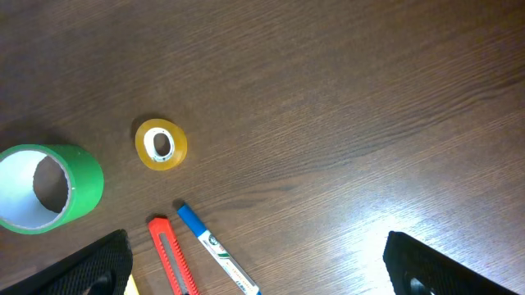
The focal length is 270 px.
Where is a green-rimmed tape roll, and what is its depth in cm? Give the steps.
Location: (26, 217)
Opposite edges: (51, 145), (51, 229)
Size in the image = 229 - 145 = 84 px
Physical size ~ 8.3 cm
Distance from the camera = focal length * physical size / size in the image = 270 * 8.3 / 84 = 26.7 cm
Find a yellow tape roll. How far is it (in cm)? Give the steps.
Location: (156, 126)
Opposite edges: (135, 144), (186, 144)
Size in the image = 186 - 135 = 51 px
Physical size ~ 5.5 cm
Distance from the camera = focal length * physical size / size in the image = 270 * 5.5 / 51 = 29.1 cm
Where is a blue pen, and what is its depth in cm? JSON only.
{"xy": [214, 247], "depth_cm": 30.0}
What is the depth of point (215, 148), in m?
0.311
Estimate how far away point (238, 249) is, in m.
0.313
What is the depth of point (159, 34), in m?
0.309
